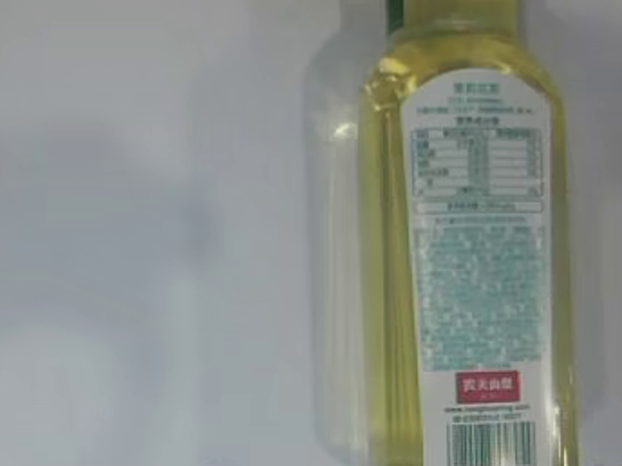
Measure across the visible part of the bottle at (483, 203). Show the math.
Actual size ~ 6.0 cm
Edge pixels: (360, 209), (566, 200)
Size in pixels = sqrt((566 - 360)**2 + (209 - 200)**2) = 206 px
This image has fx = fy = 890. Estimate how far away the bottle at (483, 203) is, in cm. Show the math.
Distance = focal length * actual size / size in pixels = 890 * 6.0 / 206 = 25.9 cm
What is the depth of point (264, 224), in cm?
29.7
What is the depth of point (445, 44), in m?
0.253
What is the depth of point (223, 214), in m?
0.295
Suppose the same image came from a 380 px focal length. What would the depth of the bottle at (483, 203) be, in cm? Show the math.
Distance = focal length * actual size / size in pixels = 380 * 6.0 / 206 = 11.1 cm
